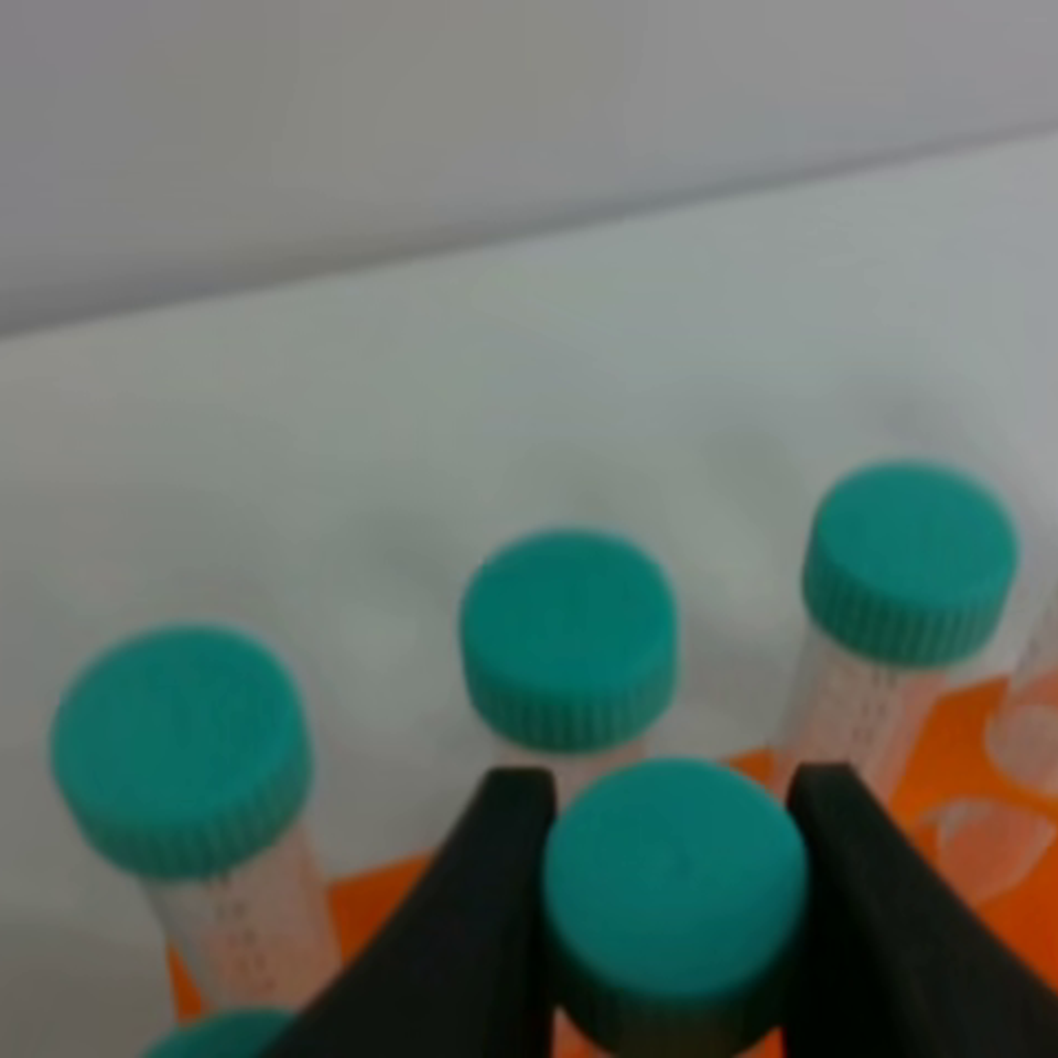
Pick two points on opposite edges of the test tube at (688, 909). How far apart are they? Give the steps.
True size ≈ 1.9 cm
Edge pixels: (545, 909), (807, 909)
Size in pixels = 807 - 545 = 262 px
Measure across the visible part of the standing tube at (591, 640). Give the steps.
True size ≈ 2.2 cm
Edge pixels: (477, 711), (672, 591)
Size in pixels = √((672 - 477)² + (711 - 591)²) = 229 px
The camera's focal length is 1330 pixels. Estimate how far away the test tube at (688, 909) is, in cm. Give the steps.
Distance from the camera = focal length × true size / size in pixels = 1330 × 1.9 / 262 = 9.6 cm
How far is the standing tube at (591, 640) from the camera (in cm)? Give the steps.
Distance from the camera = focal length × true size / size in pixels = 1330 × 2.2 / 229 = 12.8 cm
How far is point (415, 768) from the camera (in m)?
0.260
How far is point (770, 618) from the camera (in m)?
0.289
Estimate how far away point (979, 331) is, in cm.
35.4
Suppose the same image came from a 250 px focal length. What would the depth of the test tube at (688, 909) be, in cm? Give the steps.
Distance from the camera = focal length × true size / size in pixels = 250 × 1.9 / 262 = 1.8 cm
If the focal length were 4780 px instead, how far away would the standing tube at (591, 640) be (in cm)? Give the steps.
Distance from the camera = focal length × true size / size in pixels = 4780 × 2.2 / 229 = 45.9 cm
